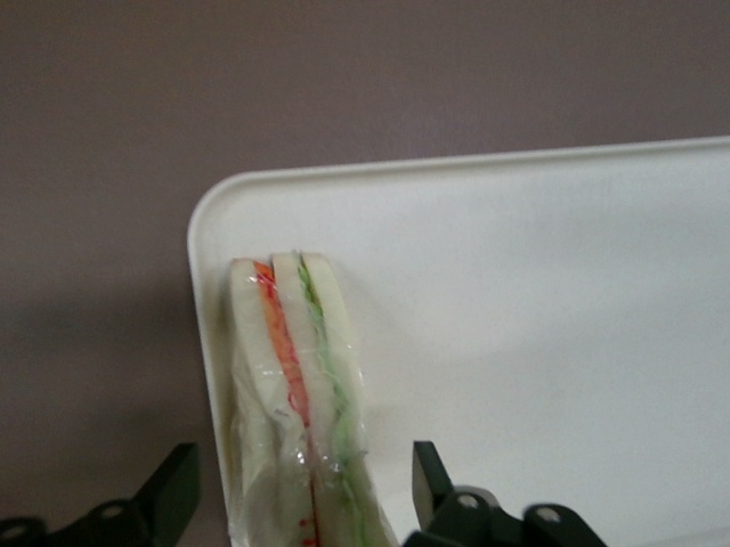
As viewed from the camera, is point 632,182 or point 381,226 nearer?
point 381,226

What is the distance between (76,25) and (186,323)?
0.149 m

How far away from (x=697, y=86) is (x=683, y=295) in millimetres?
125

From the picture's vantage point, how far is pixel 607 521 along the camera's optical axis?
0.885 ft

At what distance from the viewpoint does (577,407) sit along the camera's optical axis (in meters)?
0.261

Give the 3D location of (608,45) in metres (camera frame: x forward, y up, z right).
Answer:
(0.250, 0.133, 0.137)

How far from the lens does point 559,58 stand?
0.246 metres

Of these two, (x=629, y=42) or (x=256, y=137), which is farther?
(x=629, y=42)

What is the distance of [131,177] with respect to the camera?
0.214 meters

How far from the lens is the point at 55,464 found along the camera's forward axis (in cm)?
21.8

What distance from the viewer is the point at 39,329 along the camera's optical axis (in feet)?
0.698

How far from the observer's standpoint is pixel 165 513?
117 mm

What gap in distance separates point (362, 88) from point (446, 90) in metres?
0.046

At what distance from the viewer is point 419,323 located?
0.241 meters

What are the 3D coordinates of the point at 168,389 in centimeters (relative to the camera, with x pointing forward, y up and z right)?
(22.4, -5.6, -10.2)

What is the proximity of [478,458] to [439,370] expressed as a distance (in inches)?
2.27

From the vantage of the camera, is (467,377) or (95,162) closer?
(95,162)

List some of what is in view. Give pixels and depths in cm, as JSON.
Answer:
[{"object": "tray", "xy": [548, 298], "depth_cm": 25.3}, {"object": "sandwich", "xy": [299, 392], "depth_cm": 17.2}]
